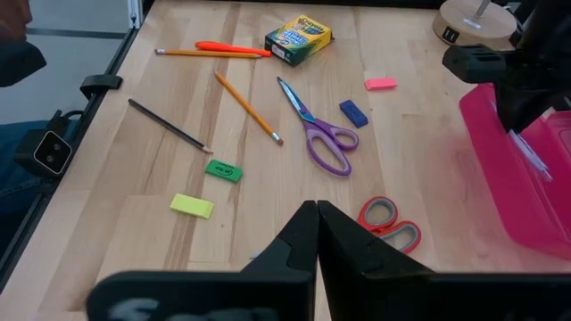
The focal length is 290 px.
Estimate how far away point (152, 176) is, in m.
0.37
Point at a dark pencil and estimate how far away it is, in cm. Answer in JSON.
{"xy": [139, 107], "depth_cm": 43.5}
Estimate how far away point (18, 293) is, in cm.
29.6
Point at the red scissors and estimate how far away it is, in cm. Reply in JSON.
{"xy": [381, 228], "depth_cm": 33.3}
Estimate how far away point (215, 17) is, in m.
0.58
